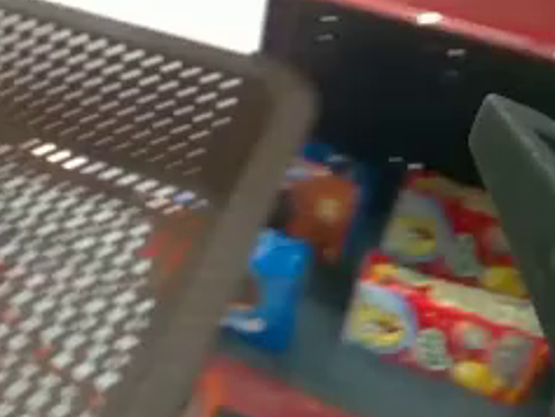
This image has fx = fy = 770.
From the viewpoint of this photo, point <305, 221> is 73.4 centimeters away.
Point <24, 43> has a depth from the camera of 41.2 centimeters.
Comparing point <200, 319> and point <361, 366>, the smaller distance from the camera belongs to point <200, 319>.
